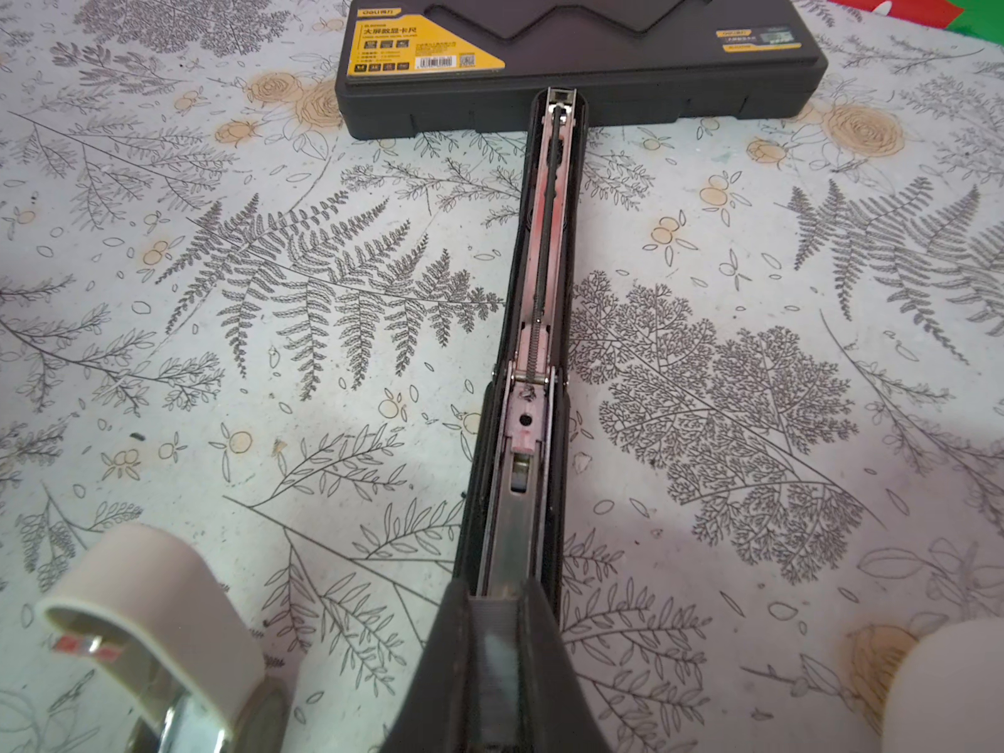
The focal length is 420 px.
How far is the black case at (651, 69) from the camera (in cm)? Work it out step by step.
True size: about 24.4 cm
Edge pixels: (338, 69), (825, 69)
Size in the image = 825 - 338 = 487 px
Distance = focal length * true size / size in the image = 420 * 24.4 / 487 = 21.0 cm
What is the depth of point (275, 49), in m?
0.268
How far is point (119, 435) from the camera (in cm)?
16.2
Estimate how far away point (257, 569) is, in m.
0.141
